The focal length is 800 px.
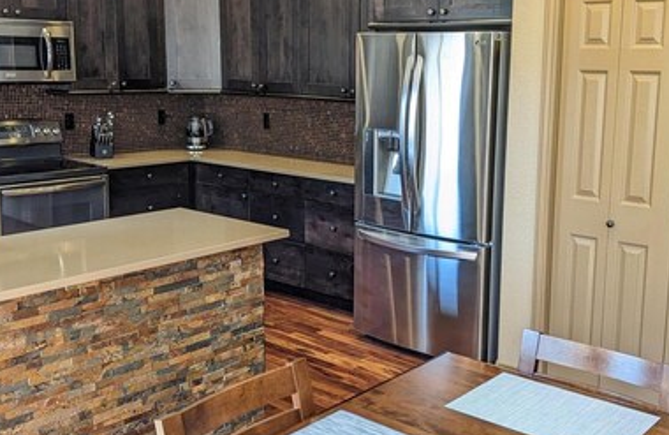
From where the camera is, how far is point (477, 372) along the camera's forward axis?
2076mm

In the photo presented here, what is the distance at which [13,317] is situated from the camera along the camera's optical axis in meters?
2.54

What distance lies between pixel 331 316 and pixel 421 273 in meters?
1.07

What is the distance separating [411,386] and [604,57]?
2.12 m

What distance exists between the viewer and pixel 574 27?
3.56m

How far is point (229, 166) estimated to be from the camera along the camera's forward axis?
563 centimetres

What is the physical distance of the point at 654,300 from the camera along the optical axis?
3.42m

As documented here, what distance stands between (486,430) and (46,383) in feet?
5.19

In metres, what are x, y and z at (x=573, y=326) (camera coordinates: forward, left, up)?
(3.73, -1.14, -0.52)

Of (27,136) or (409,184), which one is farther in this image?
(27,136)

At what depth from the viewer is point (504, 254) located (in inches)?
153

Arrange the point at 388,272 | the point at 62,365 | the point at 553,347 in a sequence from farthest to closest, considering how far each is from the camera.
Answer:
the point at 388,272
the point at 62,365
the point at 553,347

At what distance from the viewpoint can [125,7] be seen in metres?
5.64

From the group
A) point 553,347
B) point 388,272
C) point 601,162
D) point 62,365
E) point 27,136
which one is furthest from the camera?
point 27,136

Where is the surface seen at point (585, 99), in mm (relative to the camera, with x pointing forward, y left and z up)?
(3562, -1131, 531)

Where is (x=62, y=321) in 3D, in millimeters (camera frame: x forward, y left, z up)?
(2668, 892, -343)

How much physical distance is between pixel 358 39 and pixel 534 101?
1.10 m

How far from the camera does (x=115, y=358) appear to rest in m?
2.84

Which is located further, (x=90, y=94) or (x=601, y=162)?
(x=90, y=94)

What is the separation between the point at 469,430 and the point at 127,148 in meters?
4.87

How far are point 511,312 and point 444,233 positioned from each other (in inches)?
20.7

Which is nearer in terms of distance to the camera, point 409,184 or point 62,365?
point 62,365

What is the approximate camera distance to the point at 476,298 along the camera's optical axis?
157 inches
